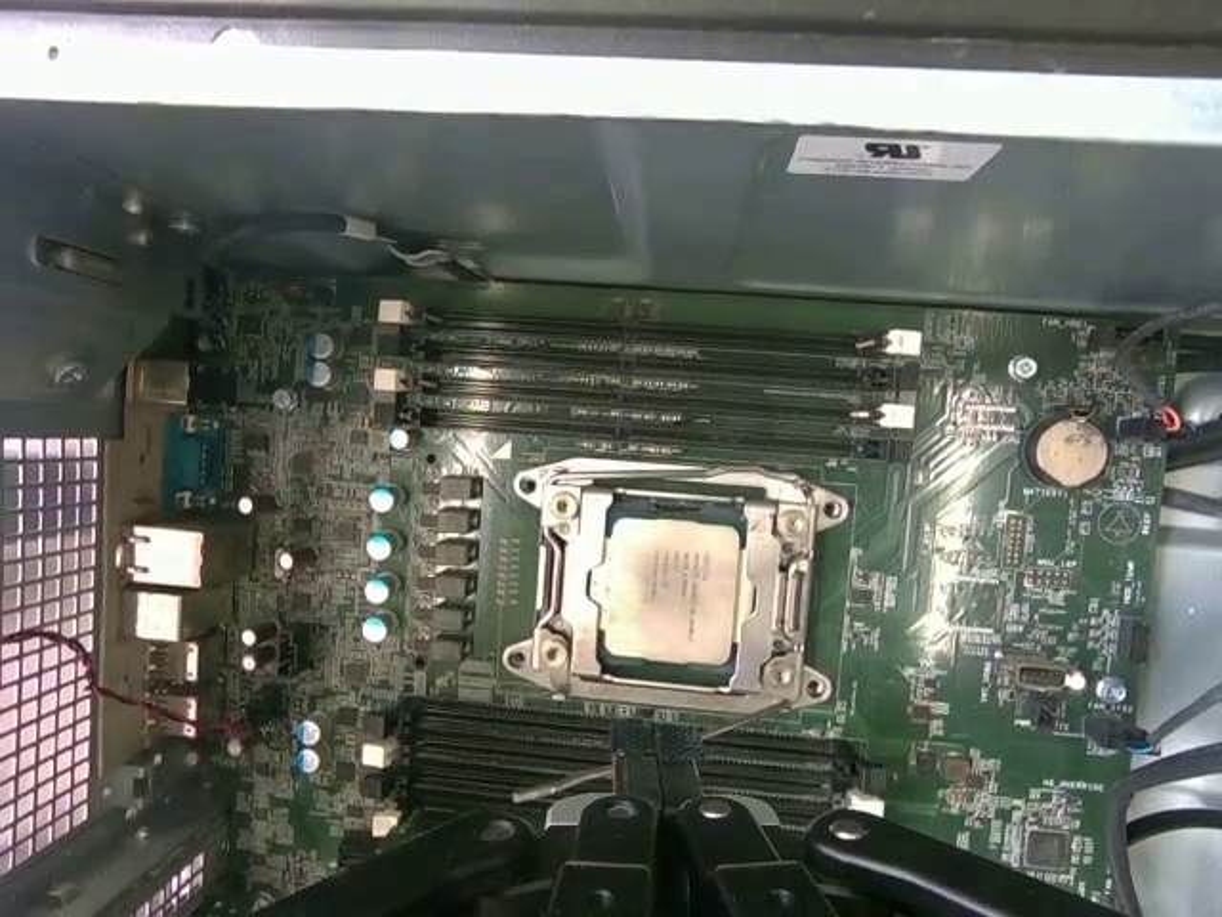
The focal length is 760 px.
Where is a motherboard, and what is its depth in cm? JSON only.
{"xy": [825, 545], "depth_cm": 23.5}
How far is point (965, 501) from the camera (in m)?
0.231
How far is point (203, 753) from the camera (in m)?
0.252
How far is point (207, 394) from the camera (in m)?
0.234
